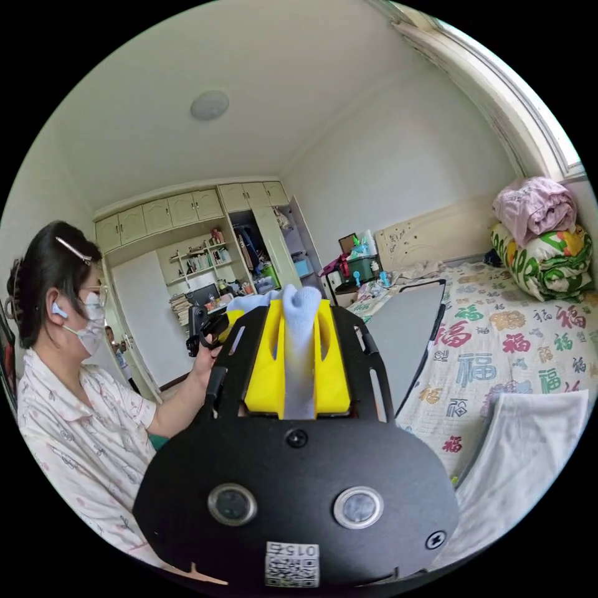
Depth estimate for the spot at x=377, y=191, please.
3.05 m, roughly.
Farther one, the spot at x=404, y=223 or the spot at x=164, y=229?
That's the spot at x=164, y=229.
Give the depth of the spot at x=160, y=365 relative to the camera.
Close to 3.94 m.
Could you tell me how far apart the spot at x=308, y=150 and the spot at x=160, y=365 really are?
Estimated: 7.40 m.
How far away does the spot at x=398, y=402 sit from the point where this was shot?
The spot at x=398, y=402 sits about 0.72 m away.
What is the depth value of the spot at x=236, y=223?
It's roughly 4.63 m from the lens.
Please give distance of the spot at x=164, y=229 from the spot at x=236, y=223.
About 2.05 m apart.
